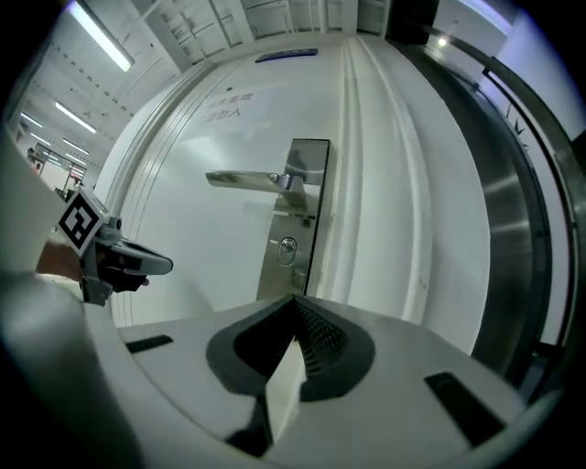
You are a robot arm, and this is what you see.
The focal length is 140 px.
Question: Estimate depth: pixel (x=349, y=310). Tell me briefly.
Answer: Maybe 0.081 meters.

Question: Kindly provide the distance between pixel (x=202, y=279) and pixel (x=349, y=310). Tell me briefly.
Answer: Just about 0.245 meters.

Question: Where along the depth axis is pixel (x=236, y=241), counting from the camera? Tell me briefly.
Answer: The camera is 0.218 meters from pixel (x=236, y=241).

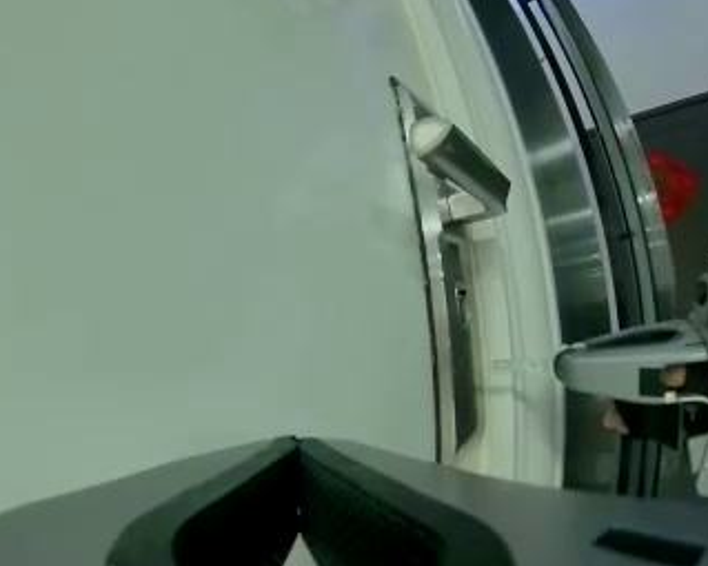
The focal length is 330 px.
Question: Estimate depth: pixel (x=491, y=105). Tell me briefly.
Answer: Maybe 0.366 meters.

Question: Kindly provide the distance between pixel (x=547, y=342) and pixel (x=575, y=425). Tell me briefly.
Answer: Just about 0.272 meters.

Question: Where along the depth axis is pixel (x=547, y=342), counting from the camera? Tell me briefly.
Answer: The camera is 0.346 meters from pixel (x=547, y=342).

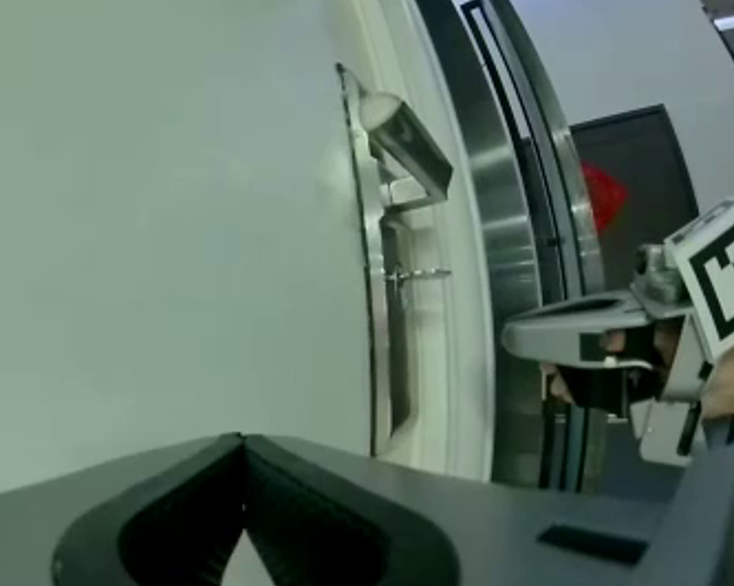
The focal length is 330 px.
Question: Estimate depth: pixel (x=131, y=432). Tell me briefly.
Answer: Maybe 0.095 meters.

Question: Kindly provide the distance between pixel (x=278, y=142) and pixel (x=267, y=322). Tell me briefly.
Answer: Just about 0.110 meters.

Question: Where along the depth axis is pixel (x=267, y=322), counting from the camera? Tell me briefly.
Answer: The camera is 0.163 meters from pixel (x=267, y=322).

